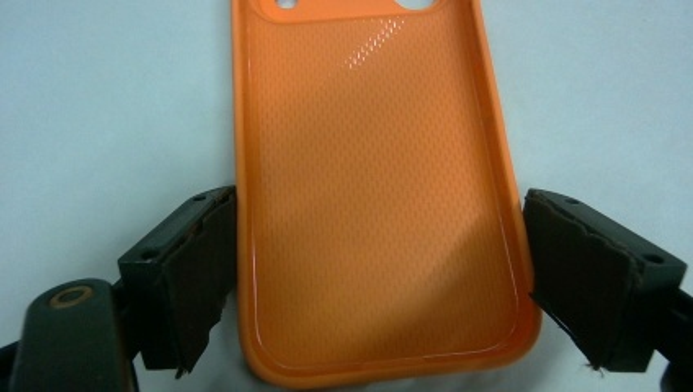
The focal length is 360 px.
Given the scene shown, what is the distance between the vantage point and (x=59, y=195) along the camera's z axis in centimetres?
9.5

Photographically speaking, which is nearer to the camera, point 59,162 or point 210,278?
point 210,278

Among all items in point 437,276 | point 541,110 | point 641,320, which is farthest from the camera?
point 541,110

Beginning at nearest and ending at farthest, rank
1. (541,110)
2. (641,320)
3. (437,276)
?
(641,320), (437,276), (541,110)

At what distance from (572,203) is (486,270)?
0.025m

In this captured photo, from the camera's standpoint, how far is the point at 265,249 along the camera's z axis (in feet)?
0.290

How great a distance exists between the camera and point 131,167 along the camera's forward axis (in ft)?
0.316

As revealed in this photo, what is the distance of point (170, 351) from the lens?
6.4 cm

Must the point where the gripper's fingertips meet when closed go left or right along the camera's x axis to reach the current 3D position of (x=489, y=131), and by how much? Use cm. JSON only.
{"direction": "right", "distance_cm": 2.8}

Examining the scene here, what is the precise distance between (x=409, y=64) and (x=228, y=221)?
6.6 cm

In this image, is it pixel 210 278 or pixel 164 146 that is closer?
pixel 210 278

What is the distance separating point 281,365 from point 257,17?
0.314 ft

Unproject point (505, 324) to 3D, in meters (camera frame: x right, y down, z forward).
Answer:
(0.038, 0.030, 0.084)

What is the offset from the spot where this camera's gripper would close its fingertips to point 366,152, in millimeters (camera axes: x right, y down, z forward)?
(-4, -19, -19)

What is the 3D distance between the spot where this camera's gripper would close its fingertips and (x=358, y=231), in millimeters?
25

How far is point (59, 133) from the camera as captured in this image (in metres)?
0.099

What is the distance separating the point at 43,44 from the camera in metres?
0.112

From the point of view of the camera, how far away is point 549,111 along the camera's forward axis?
0.111 m

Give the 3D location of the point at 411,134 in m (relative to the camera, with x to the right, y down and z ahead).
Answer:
(0.017, -0.017, 0.096)

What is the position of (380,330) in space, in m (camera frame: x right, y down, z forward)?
(0.008, 0.032, 0.084)

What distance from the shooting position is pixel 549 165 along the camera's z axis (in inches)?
4.19

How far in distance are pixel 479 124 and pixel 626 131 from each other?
52 millimetres

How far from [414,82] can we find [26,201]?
4.35 inches

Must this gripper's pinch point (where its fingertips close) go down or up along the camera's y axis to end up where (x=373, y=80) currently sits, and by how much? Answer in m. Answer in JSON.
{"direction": "up", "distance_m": 0.040}

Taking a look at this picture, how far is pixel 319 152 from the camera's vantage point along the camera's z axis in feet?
0.310
